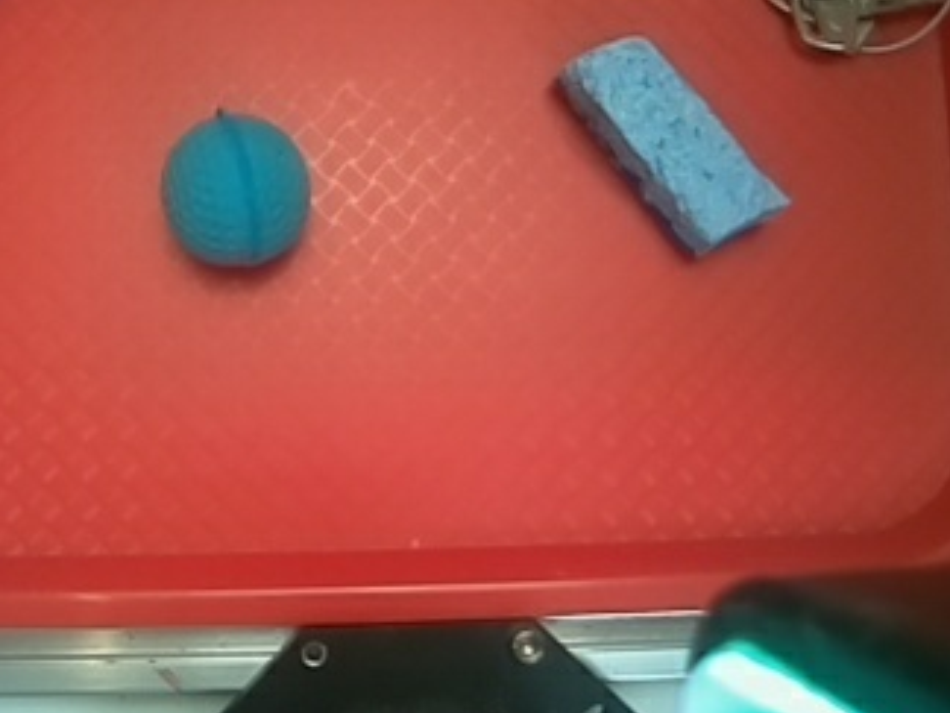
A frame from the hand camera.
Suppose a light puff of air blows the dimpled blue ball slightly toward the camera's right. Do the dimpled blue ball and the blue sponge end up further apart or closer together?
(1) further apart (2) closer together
2
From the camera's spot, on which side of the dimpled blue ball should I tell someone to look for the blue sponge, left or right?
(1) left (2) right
2
